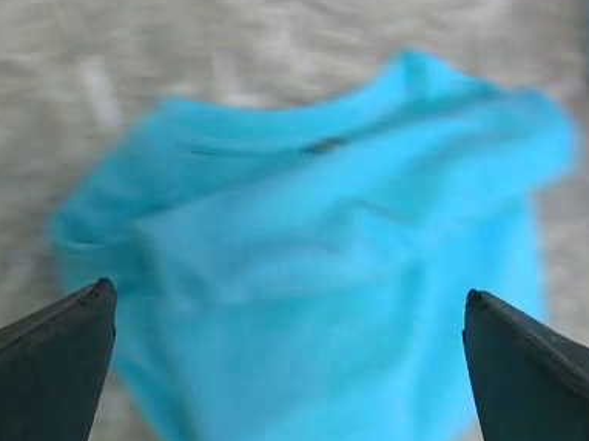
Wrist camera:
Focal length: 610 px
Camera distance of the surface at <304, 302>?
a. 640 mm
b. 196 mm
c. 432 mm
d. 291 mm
d
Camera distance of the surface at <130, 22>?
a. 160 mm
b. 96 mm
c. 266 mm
c
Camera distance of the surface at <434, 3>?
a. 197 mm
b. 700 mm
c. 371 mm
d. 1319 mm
c
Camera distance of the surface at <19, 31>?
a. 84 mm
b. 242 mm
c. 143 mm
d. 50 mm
b
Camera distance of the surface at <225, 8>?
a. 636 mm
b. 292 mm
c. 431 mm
b
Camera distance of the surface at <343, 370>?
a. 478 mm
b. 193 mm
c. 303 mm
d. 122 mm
c
